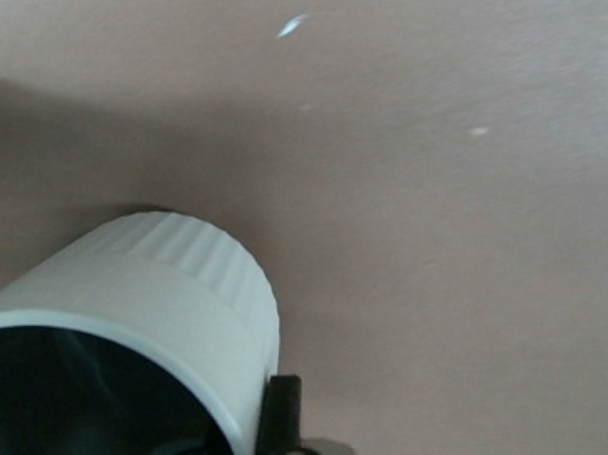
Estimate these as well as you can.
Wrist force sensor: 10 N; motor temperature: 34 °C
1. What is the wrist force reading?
10 N
2. camera to the cup at (125, 314) longer than camera to the surface at (165, 422)? True or false?
False
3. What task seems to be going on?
Unclear, possibly handling a hollow off-white cylinder
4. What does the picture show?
A hollow off-white cylinder with a ribbed end and a dark interior sits at the lower left beside a small black part, against a plain brownish surface with a few pale specks.
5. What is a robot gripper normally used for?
Grasping and holding objects
